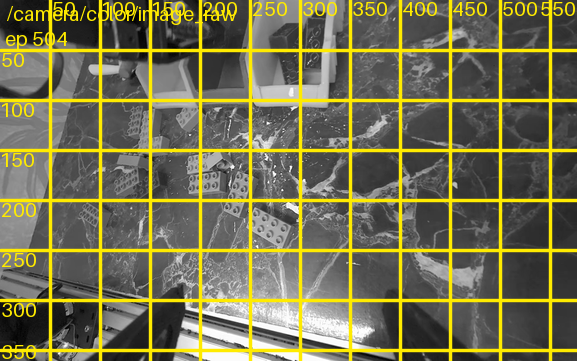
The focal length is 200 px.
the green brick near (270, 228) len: 6.6 centimetres
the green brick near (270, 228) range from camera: 29.0 centimetres
